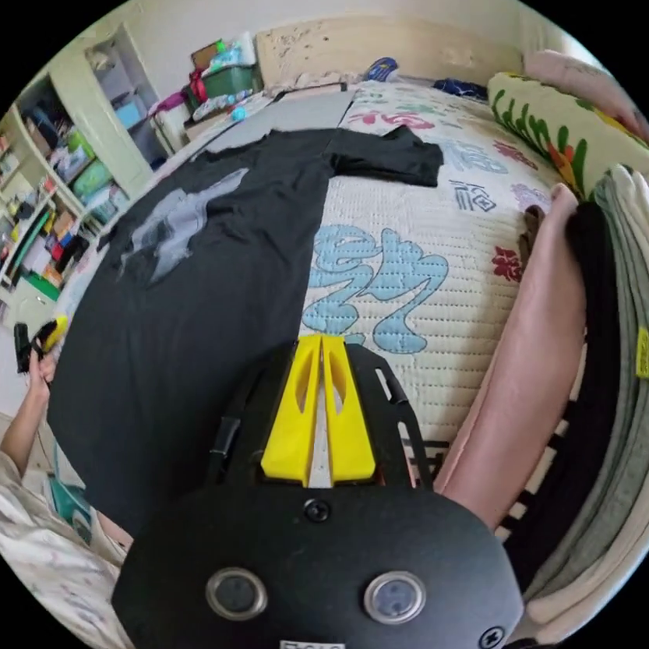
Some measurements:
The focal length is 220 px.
estimated depth of the point at 122,308 (m): 0.304
closer: the point at 187,403 or the point at 199,259: point at 187,403
sensor-to-point at 408,287 distance (m): 0.244
the point at 504,382 depth (m): 0.144
